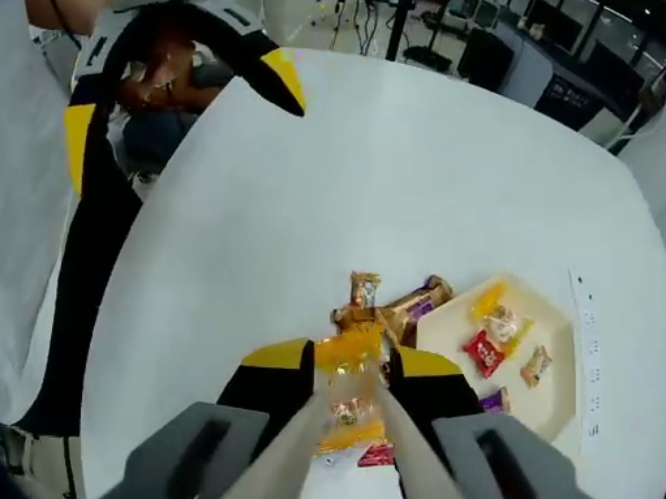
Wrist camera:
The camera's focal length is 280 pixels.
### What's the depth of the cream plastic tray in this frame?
The cream plastic tray is at a depth of 184 millimetres.

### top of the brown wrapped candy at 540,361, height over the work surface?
The top of the brown wrapped candy at 540,361 is 15 millimetres above the work surface.

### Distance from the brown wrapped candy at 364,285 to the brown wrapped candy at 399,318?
Taking depth into account, the brown wrapped candy at 399,318 and the brown wrapped candy at 364,285 are 44 millimetres apart.

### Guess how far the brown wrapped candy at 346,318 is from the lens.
The range from the camera to the brown wrapped candy at 346,318 is 227 millimetres.

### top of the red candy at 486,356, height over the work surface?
Measured up from the work surface, the highest point of the red candy at 486,356 is at 21 millimetres.

